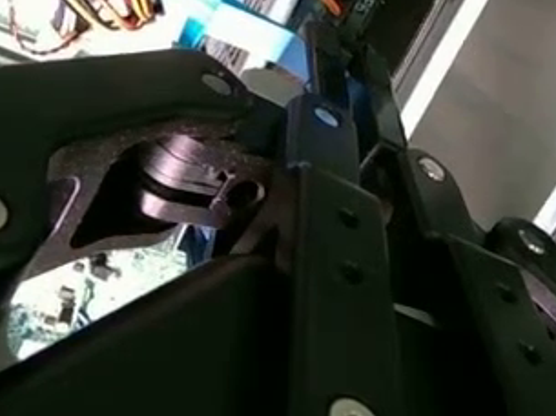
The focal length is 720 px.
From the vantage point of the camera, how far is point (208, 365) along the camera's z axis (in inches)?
2.98

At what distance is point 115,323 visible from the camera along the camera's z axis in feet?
0.250

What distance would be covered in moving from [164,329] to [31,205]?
1.9 centimetres

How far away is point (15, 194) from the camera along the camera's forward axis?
0.246 feet

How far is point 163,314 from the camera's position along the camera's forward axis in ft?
0.259

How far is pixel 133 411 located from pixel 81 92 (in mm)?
44

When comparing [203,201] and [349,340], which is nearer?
[349,340]

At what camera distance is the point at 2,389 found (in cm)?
6.5

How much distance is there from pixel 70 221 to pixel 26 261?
0.032m

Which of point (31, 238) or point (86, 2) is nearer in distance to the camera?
point (31, 238)

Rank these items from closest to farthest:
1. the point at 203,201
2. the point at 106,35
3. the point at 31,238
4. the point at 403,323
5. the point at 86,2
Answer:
the point at 31,238 < the point at 403,323 < the point at 203,201 < the point at 86,2 < the point at 106,35

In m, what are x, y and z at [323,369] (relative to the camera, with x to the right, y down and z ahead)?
(0.004, 0.015, 0.072)

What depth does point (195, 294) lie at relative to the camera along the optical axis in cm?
8.3

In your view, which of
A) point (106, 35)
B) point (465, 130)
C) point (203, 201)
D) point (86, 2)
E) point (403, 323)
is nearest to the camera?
point (403, 323)

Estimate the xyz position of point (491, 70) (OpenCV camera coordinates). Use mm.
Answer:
(78, -50, 259)

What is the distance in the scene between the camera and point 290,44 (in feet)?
0.493

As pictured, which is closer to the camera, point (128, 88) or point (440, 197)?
point (128, 88)

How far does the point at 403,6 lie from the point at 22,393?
12.4 cm

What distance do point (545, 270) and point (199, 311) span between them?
62 mm

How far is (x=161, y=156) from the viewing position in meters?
0.110

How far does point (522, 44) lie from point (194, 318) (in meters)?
0.199

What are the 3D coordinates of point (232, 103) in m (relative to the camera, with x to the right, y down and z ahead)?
(-0.007, -0.016, 0.110)

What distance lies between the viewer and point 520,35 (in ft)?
0.805
